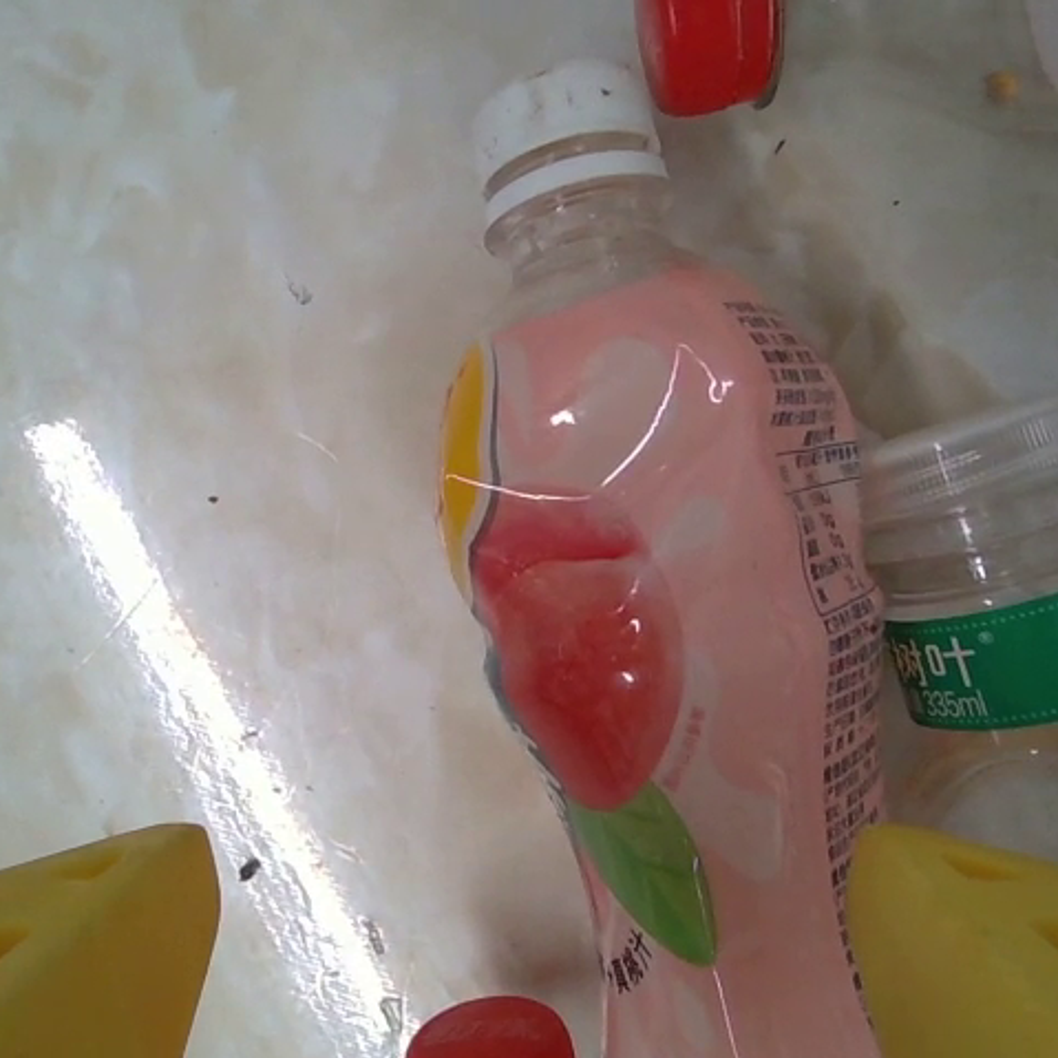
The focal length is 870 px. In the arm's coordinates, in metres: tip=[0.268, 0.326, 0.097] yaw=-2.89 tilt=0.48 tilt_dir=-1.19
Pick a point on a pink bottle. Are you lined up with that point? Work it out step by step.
Pink bottle: at (672, 665)
Going straight down, the gripper lands at: (545, 792)
Error right in the image ≈ 0.016 m
Error up in the image ≈ 0.020 m
Image right, in the arm's axes = (cos(yaw), sin(yaw)) = (cos(-2.89), sin(-2.89)) = (-0.969, -0.249)
Image up, in the arm's axes = (-sin(yaw), cos(yaw)) = (0.249, -0.969)
Move = error right × image right + error up × image up = 0.016 × (-0.969, -0.249) + 0.020 × (0.249, -0.969) = (-0.011, -0.023) m
New position = tip + move = (0.268, 0.326) + (-0.011, -0.023) = (0.257, 0.303) m
Distance to move = √((-0.011)² + (-0.023)²) = 0.025 m
Lined up (within 0.02 m)? 0.025 ≥ 0.02, so no
